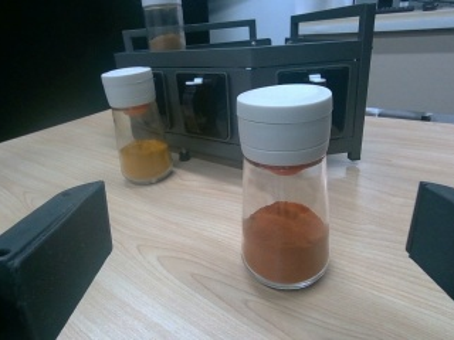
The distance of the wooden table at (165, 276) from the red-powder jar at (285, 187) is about 13.9 centimeters.
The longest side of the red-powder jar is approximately 15.2 centimeters.
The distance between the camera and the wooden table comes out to 26.9 centimeters.
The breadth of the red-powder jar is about 5.9 centimeters.
